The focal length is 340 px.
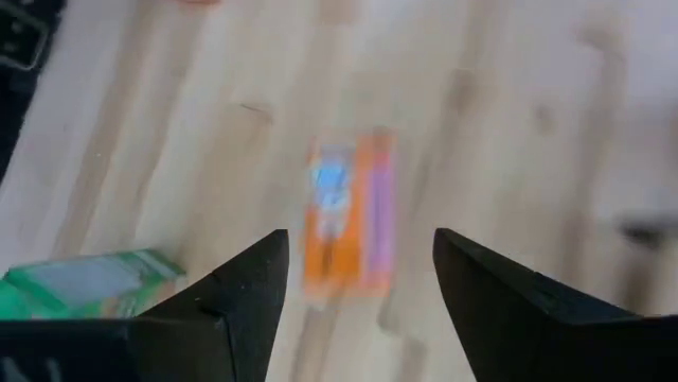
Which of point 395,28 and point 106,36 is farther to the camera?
point 106,36

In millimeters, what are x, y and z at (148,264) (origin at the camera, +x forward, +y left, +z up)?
(269, 145, -58)

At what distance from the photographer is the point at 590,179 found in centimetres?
27.0

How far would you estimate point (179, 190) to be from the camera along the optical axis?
11.79 inches

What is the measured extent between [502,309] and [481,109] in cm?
24.5

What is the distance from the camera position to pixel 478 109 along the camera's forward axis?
28.3 cm

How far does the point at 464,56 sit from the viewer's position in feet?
0.947

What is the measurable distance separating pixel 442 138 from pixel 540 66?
0.330 ft

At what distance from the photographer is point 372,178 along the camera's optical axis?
0.286m

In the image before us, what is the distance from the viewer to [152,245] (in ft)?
0.976

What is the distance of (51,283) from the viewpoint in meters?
0.185

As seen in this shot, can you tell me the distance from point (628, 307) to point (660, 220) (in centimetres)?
7.1

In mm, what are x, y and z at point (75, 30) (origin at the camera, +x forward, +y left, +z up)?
(323, 243, 150)

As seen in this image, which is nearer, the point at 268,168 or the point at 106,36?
the point at 268,168

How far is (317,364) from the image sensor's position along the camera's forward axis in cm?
27.6

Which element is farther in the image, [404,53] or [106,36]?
[106,36]

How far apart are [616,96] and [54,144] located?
0.484m

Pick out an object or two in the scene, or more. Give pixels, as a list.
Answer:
- box (348, 221)
